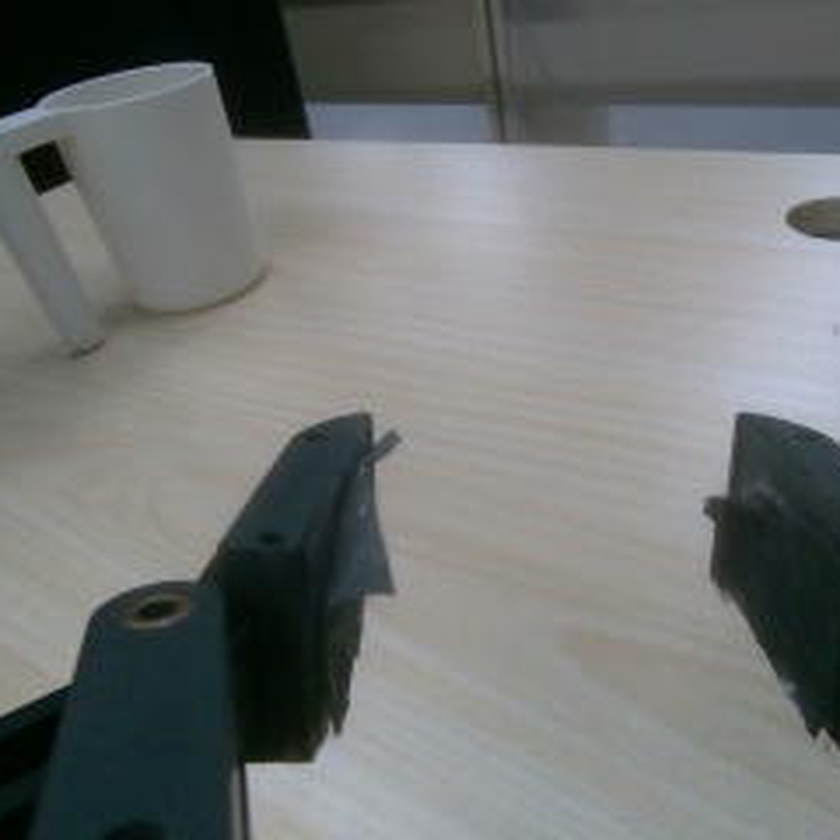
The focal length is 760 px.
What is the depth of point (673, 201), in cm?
39.4
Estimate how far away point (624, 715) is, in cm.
16.9
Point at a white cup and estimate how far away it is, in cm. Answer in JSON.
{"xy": [134, 127], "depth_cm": 31.1}
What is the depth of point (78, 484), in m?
0.267
